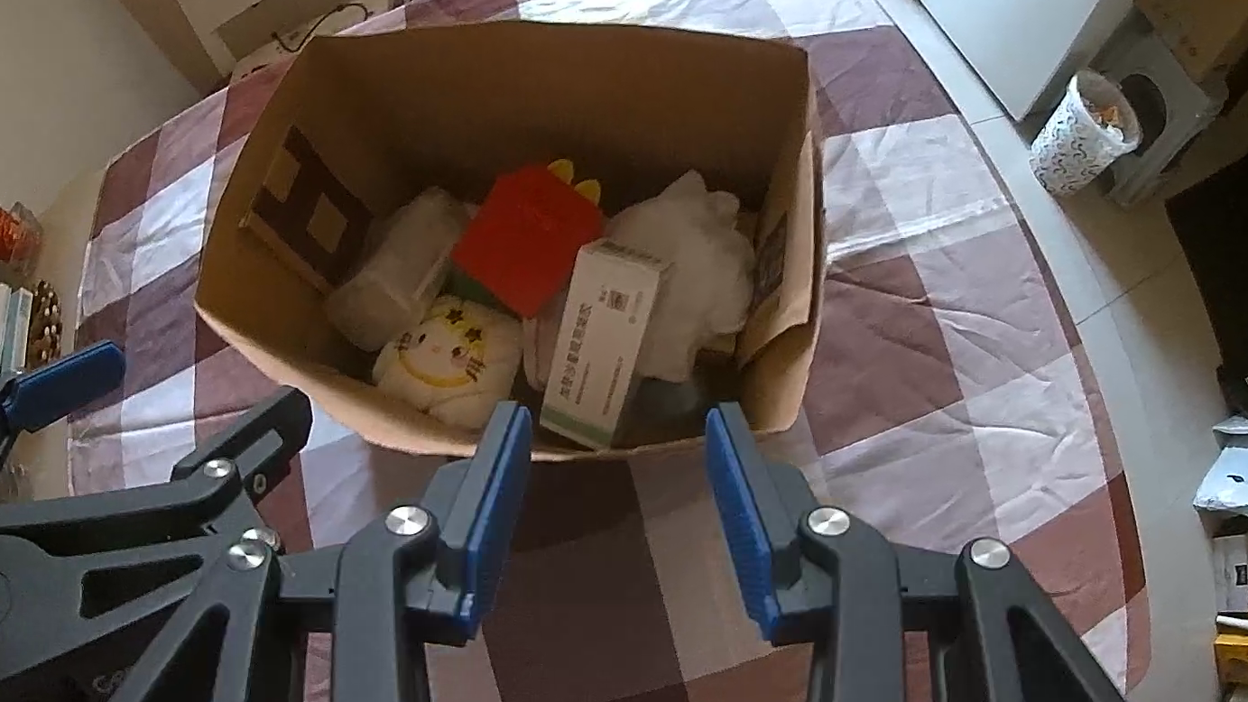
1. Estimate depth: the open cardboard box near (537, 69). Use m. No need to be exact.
0.23 m.
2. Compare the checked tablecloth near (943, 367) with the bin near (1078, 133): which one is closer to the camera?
The checked tablecloth.
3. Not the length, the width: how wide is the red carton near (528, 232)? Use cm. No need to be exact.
5 cm.
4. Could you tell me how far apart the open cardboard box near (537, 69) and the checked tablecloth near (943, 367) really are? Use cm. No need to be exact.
29 cm.
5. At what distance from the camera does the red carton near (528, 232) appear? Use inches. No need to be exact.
10 in.
